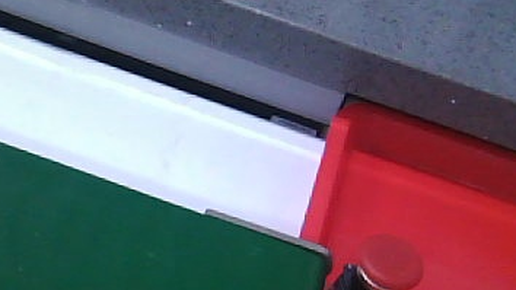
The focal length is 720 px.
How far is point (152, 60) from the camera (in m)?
0.575
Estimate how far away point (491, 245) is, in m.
0.538
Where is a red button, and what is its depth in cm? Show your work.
Position in the image: (388, 261)
Opposite edges: (359, 263), (421, 263)
Size in pixels = 421 - 359 = 62 px
True size: about 3.5 cm
Distance from the camera = focal length * true size / size in pixels = 720 * 3.5 / 62 = 40.6 cm
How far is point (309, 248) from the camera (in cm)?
41.4
